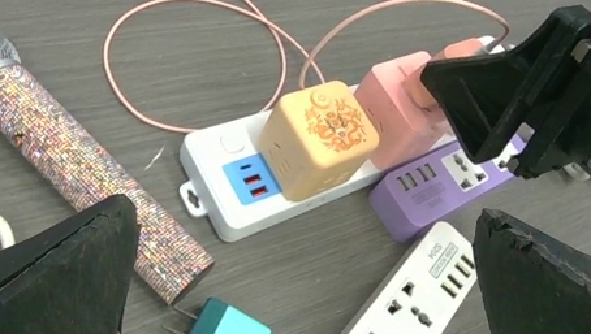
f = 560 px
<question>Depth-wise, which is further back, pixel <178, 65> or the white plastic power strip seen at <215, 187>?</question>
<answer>pixel <178, 65></answer>
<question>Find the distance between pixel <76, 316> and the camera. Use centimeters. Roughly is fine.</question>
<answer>11</answer>
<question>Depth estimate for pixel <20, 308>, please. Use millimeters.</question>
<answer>91</answer>
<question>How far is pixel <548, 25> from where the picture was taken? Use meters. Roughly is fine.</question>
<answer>0.26</answer>
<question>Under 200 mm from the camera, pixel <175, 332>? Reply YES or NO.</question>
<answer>NO</answer>
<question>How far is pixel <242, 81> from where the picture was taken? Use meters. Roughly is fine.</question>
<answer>0.47</answer>
